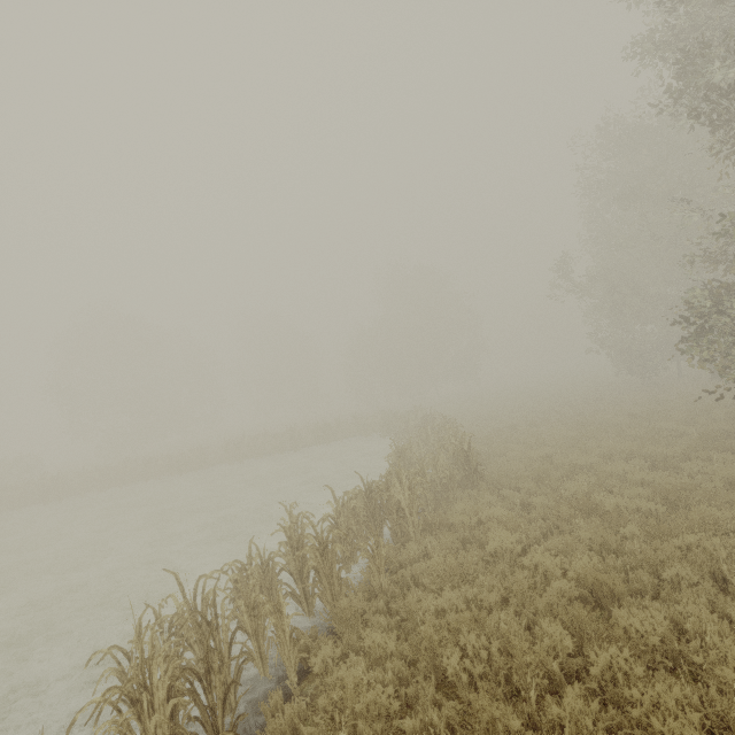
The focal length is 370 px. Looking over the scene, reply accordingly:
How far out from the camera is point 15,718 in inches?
244

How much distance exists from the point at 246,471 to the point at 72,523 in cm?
905

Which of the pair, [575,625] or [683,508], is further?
[683,508]

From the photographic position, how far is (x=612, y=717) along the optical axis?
12.9 ft

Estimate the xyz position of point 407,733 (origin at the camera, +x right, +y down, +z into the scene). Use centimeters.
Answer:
(45, 413, 415)

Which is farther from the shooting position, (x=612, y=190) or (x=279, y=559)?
(x=612, y=190)

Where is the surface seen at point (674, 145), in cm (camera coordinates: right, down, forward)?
(1635, -1183, 1956)

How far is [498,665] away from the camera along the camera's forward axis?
4727 mm

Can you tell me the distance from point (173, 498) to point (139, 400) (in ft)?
80.6

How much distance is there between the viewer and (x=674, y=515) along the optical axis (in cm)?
715

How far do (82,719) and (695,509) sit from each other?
37.6 feet

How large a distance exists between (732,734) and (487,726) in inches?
90.9

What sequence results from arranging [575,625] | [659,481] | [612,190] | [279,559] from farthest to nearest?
[612,190], [279,559], [659,481], [575,625]

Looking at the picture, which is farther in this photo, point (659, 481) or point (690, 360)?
point (690, 360)

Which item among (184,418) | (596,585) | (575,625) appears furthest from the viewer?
(184,418)

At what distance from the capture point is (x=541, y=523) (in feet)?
28.2

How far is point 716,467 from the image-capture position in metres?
9.44

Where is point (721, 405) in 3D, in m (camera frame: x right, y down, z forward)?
(15.49, 1.68, 16.06)

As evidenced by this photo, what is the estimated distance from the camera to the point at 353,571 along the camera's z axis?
8.62m

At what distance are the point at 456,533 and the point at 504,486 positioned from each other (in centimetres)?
331
